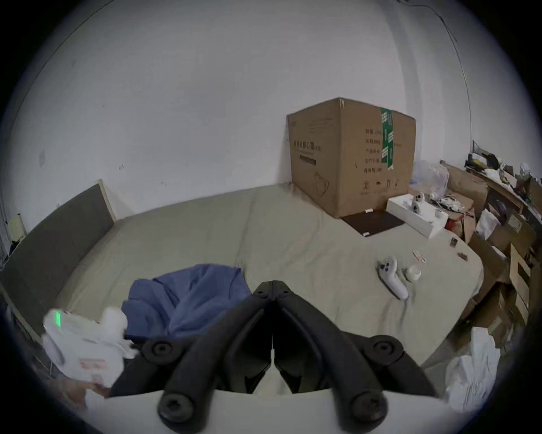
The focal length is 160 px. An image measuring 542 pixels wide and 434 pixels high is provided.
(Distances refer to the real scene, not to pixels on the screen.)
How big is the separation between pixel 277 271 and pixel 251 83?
3.540 feet

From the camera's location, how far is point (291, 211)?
733 millimetres

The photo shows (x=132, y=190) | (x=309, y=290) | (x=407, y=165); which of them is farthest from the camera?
(x=132, y=190)

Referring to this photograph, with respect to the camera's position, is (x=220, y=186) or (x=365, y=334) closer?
(x=365, y=334)

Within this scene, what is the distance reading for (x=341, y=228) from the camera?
57.6 centimetres

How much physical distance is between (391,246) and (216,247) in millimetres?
615

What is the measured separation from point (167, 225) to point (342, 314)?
83.6 centimetres

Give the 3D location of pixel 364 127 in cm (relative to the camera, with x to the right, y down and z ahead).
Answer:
(35.9, -34.4, 48.7)

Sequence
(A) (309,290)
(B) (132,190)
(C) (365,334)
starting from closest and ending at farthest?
(C) (365,334) → (A) (309,290) → (B) (132,190)

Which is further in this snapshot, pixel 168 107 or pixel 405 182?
pixel 168 107

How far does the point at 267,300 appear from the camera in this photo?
0.084m

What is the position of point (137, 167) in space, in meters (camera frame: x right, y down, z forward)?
(-0.950, -0.350, 0.841)

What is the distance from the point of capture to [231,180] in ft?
3.491

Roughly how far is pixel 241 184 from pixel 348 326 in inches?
40.13

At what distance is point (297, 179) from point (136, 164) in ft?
3.770

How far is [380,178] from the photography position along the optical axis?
23.66 inches

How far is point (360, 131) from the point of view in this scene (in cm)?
49.1

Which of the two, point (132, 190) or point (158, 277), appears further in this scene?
point (132, 190)

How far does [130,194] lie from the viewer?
0.903 metres

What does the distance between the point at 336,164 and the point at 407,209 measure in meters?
0.388

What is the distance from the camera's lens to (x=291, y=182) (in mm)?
1157

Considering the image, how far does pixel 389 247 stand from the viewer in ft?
1.457

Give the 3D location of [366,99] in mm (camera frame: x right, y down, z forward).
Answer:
(801, -980, 943)
